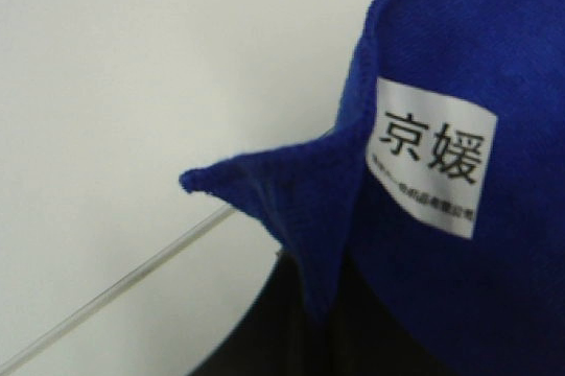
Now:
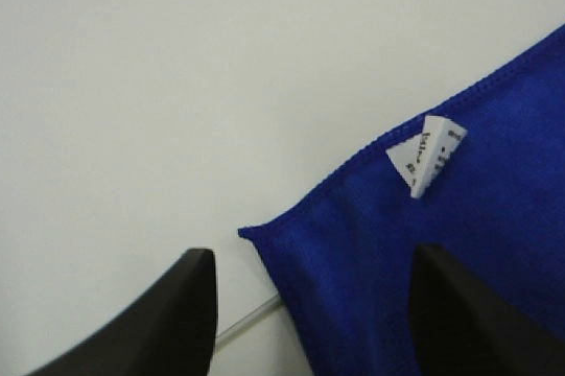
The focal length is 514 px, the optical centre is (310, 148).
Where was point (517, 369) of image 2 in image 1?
on the gripper
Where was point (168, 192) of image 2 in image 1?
[47, 166]
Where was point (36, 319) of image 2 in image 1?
out of view
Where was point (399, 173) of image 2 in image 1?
moved
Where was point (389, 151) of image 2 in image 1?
moved
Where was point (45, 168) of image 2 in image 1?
out of view
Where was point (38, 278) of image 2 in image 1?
out of view
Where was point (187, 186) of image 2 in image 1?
[65, 159]
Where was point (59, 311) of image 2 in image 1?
out of view
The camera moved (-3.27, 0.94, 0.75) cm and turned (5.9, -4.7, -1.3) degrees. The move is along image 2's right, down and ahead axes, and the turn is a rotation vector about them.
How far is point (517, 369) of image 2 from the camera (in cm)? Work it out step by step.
Match in image 1: it moves with the camera, so can't triangulate
Estimated depth ≈ 7.0 cm
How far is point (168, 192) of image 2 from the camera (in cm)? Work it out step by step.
Match in image 1: (47, 166)
Lens distortion: small
Corrected for the turn = (47, 166) rotated by (-5.9, 4.7, 1.3) degrees = (95, 212)
Disparity in x = 95 - 168 = -73 px
Pixels from centre = 95 - 310 = -215 px
Depth = (focal length · move right - pixels from centre · move ahead) / disparity = (514 · (-3.27) - (-215) · 0.75) / (-73) = (-1680.78 - (-161.25)) / (-73) = -1519.53 / (-73) = 20.8 cm
